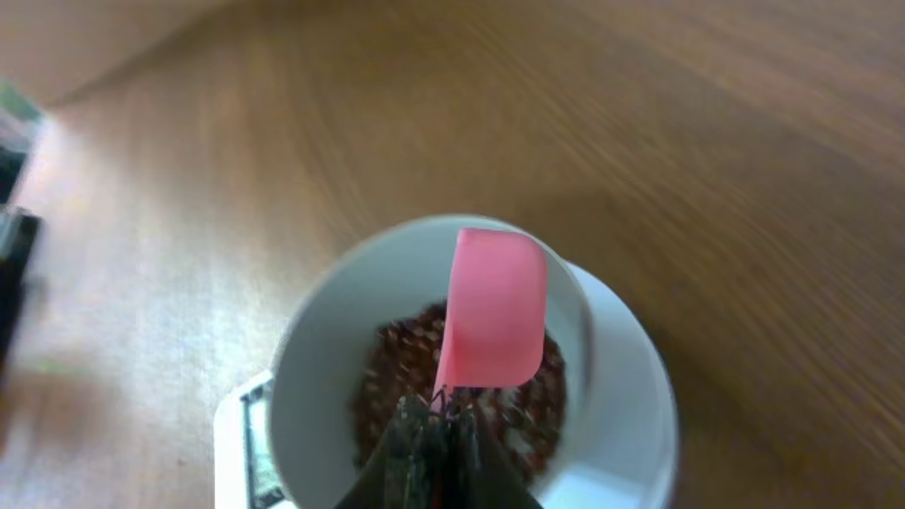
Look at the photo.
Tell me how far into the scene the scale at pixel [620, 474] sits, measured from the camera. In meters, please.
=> The camera is separated from the scale at pixel [620, 474] by 0.160 meters.
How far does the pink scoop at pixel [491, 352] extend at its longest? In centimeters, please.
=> End to end, the pink scoop at pixel [491, 352] spans about 3.8 centimeters.
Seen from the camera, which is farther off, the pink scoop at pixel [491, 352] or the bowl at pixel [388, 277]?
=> Seen from the camera, of the pink scoop at pixel [491, 352] and the bowl at pixel [388, 277] the further one is the bowl.
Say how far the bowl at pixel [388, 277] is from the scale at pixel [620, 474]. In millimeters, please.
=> In the real scene, the bowl at pixel [388, 277] and the scale at pixel [620, 474] are separated by 119 millimeters, point to point.
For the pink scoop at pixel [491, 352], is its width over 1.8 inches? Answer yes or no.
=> No.
